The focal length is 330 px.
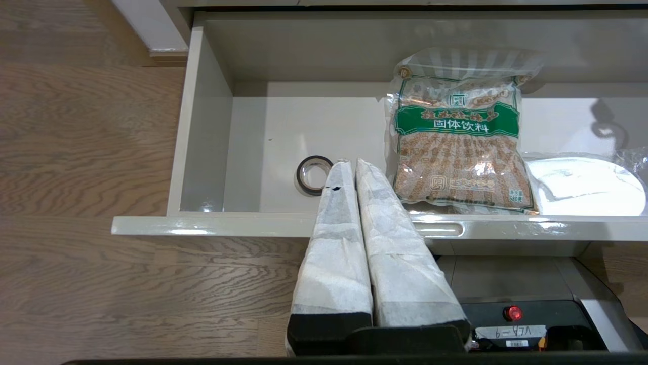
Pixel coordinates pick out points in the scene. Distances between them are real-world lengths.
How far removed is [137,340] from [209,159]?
66.8 cm

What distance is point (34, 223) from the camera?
963 mm

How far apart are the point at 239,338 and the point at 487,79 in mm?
810

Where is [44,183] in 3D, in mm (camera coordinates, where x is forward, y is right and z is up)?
(991, -826, 10)

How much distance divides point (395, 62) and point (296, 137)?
0.203m

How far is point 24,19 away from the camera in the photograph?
114.5cm

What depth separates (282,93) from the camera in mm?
592

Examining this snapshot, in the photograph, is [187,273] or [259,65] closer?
[259,65]

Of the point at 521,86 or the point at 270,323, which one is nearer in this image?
the point at 521,86

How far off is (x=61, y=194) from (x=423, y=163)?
3.417 ft

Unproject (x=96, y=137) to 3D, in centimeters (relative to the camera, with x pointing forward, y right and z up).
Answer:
(101.9, -69.1, 15.0)

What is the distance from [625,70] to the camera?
53.4 cm

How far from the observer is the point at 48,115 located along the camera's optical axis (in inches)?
41.16

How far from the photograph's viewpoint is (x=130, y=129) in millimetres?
1021

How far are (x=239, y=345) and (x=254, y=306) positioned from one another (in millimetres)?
103

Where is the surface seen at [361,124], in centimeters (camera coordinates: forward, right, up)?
(57.6, 6.7, 10.7)

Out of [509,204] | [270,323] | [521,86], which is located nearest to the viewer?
[509,204]

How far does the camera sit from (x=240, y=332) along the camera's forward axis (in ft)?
2.832

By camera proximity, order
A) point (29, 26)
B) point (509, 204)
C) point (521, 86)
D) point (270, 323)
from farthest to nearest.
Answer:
1. point (29, 26)
2. point (270, 323)
3. point (521, 86)
4. point (509, 204)

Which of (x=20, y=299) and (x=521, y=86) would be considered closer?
(x=521, y=86)

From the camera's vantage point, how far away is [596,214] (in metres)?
0.477

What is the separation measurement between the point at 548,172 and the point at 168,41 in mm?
1058

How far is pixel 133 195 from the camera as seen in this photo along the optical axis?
3.173 feet
